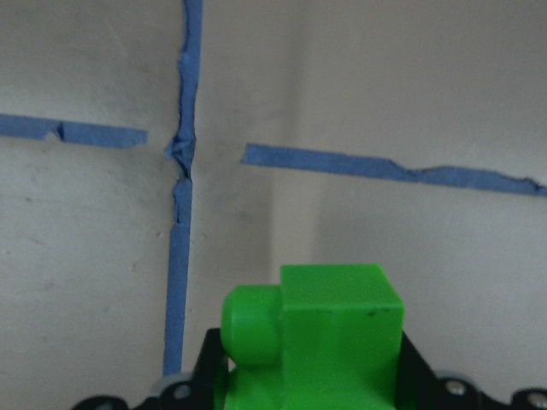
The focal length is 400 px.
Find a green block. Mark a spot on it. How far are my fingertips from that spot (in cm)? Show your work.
Where the fingertips would meet: at (305, 350), depth ≈ 16.0 cm
Green block: at (312, 342), depth ≈ 12.6 cm
Ahead = object depth − fingertip depth = 12.6 − 16.0 = -3.4 cm
Right of the fingertips ≈ 0.0 cm
Down from the fingertips ≈ -1.6 cm
Straight-line distance = √(ahead² + right² + down²) = √((-3.4)² + 0.0² + (-1.6)²) = 3.8 cm
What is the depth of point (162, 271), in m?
0.206
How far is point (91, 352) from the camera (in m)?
0.219
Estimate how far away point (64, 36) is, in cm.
17.2
